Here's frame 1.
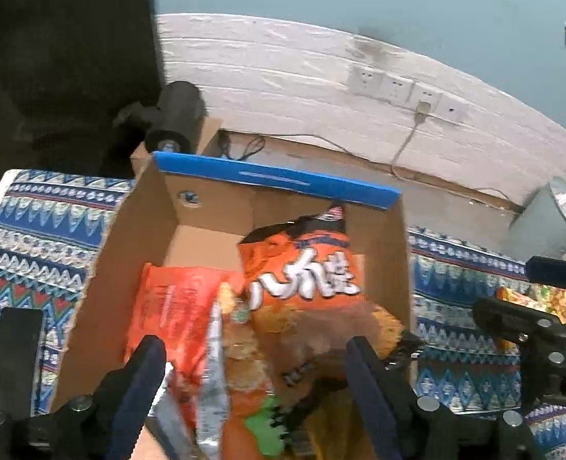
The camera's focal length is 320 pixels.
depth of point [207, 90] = 32.5 inches.
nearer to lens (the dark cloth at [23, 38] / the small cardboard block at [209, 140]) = The dark cloth.
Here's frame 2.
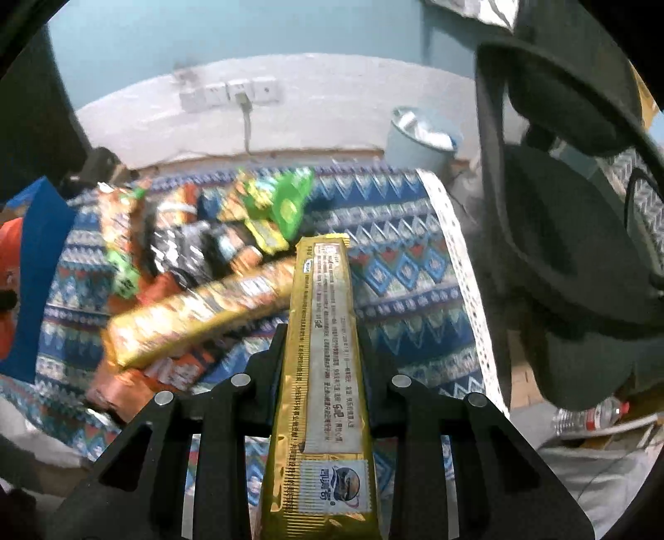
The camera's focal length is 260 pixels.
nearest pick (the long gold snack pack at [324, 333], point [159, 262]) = The long gold snack pack at [324, 333].
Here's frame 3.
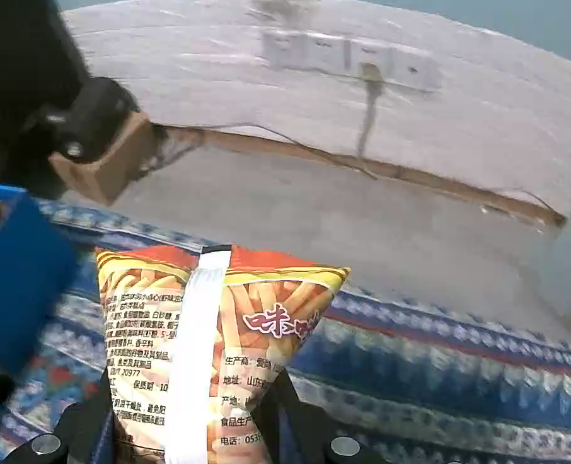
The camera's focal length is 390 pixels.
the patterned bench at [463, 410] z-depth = 11.0 inches.
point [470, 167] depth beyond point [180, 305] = 28.0 inches.
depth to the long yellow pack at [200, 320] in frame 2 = 7.1 inches.
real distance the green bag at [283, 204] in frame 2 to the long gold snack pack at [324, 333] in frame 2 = 7.3 inches.
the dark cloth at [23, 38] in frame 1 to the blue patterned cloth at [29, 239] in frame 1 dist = 12.1 inches.
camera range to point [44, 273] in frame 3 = 12.3 inches.
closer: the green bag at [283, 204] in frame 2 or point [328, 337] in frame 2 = Point [328, 337] in frame 2.
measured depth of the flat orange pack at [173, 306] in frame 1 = 9.7 inches.
